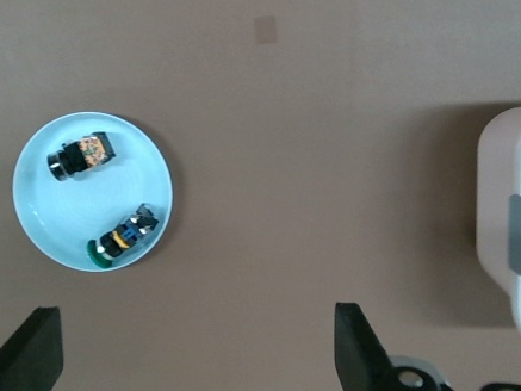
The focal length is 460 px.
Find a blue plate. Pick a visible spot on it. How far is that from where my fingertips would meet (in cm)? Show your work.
Where the fingertips would meet: pixel (201, 313), depth ≈ 16.4 cm
Blue plate: pixel (66, 213), depth ≈ 54.5 cm
Ahead = object depth - fingertip depth = 54.5 - 16.4 = 38.1 cm
Right of the fingertips ≈ -18.4 cm
Down from the fingertips ≈ 2.7 cm
Distance = sqrt(ahead^2 + right^2 + down^2) = sqrt(38.1^2 + (-18.4)^2 + 2.7^2) = 42.4 cm
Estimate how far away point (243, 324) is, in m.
0.545
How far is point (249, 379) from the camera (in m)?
0.550
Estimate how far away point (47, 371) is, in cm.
13.8
